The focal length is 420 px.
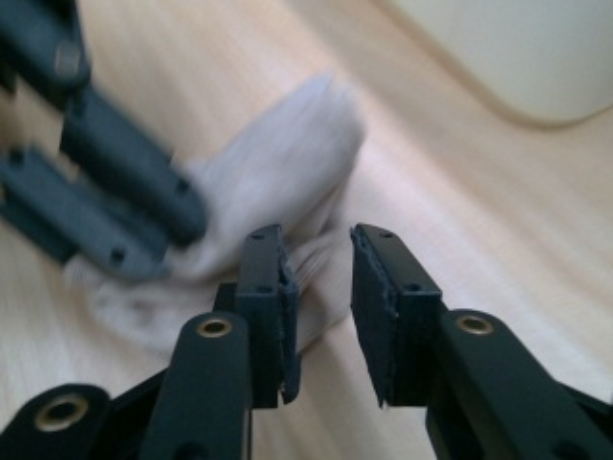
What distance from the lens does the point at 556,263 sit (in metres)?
0.141

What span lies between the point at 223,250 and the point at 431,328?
45 millimetres

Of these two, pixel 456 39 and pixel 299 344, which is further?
pixel 456 39

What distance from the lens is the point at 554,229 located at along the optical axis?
0.148 m

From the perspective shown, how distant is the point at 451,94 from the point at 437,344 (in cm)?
14.0

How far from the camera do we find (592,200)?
154 mm

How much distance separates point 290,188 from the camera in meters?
0.088

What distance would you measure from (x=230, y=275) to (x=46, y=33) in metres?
0.070

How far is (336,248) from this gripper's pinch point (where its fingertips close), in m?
0.014

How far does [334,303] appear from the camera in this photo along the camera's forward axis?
0.376 ft

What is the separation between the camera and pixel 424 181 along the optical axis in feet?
0.511

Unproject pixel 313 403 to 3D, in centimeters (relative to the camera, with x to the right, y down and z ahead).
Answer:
(0.2, 4.8, 11.6)

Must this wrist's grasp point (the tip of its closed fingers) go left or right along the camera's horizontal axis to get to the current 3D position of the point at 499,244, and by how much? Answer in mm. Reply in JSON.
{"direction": "right", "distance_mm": 62}

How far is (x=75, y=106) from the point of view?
0.306 ft

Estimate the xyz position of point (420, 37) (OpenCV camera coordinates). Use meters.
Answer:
(0.053, -0.090, 0.197)

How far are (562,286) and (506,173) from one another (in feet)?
0.149

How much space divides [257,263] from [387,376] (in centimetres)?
3.1

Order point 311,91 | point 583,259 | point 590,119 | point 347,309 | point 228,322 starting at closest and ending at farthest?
point 228,322 → point 311,91 → point 347,309 → point 583,259 → point 590,119

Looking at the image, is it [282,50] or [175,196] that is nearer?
[175,196]

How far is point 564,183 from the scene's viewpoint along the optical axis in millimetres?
158

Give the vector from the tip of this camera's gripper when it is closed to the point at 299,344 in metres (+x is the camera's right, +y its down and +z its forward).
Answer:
(-0.004, 0.027, 0.008)

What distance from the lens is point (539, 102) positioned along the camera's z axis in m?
0.159

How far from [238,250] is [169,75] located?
0.124 m

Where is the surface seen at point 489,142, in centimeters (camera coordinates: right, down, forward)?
(7.1, -3.4, 16.6)

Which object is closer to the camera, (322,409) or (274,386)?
(274,386)

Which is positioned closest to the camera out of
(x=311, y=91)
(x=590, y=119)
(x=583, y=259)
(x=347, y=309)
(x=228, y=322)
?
(x=228, y=322)

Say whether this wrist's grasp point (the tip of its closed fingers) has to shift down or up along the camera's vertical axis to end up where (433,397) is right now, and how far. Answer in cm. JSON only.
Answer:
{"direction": "down", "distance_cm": 2.3}
